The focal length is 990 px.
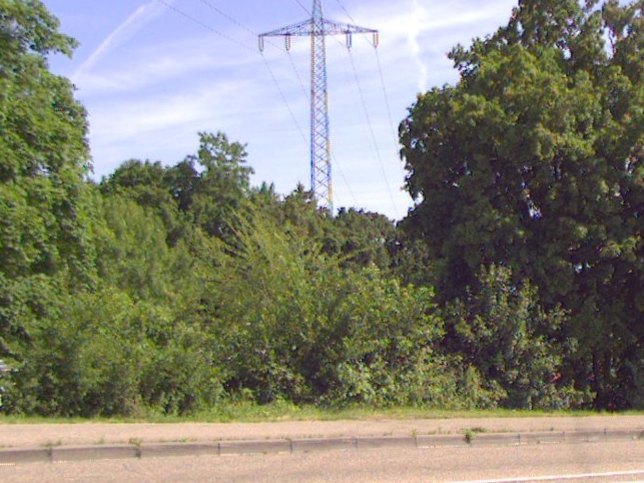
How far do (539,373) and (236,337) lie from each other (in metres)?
6.67

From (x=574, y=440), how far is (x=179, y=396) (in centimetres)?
773

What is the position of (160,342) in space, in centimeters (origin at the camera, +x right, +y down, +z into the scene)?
(-278, 170, 1736)

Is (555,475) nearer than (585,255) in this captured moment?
Yes

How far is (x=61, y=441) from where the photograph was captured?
1101 cm

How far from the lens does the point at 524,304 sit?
70.2 feet

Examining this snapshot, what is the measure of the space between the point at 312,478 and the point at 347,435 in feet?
15.1

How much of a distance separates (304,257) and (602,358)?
1016 cm

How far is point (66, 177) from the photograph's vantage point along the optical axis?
18.3 metres

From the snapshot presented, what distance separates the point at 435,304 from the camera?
21.7m

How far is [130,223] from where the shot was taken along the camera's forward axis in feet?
180

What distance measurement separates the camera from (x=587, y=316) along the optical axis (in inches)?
847

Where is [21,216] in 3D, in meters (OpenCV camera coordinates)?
(-5.04, -0.35, 17.31)

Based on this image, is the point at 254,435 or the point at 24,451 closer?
the point at 24,451

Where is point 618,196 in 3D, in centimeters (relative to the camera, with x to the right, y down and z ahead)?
(727, -105, 2390)

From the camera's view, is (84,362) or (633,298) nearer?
(84,362)

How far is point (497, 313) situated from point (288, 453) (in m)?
10.8

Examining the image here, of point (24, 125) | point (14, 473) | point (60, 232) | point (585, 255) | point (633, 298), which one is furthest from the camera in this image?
point (585, 255)

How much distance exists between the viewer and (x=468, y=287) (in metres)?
22.9

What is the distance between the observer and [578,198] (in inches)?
871

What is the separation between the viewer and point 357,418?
14.1 m

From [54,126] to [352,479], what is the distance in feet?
39.5

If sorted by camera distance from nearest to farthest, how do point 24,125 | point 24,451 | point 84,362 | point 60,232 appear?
point 24,451
point 84,362
point 24,125
point 60,232
